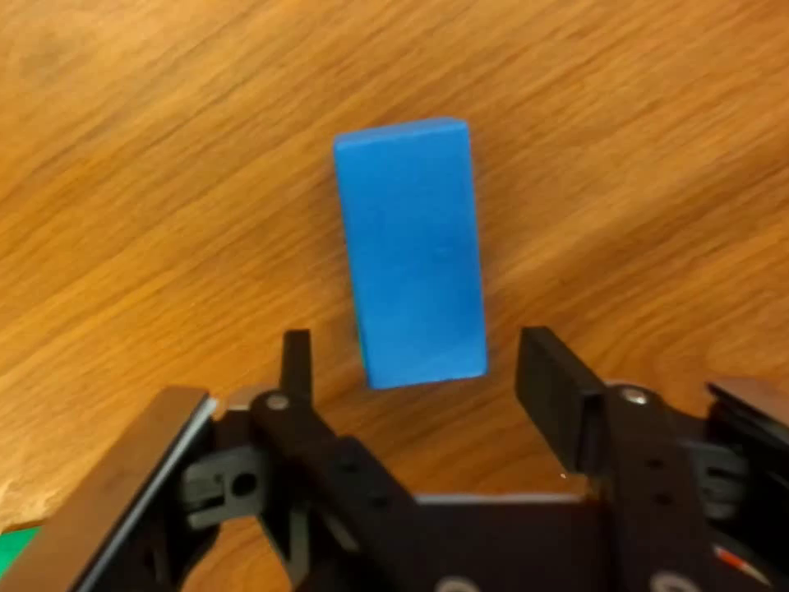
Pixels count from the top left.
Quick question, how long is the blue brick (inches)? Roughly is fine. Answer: around 3 inches
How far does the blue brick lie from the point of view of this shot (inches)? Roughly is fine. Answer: Its depth is about 6 inches.
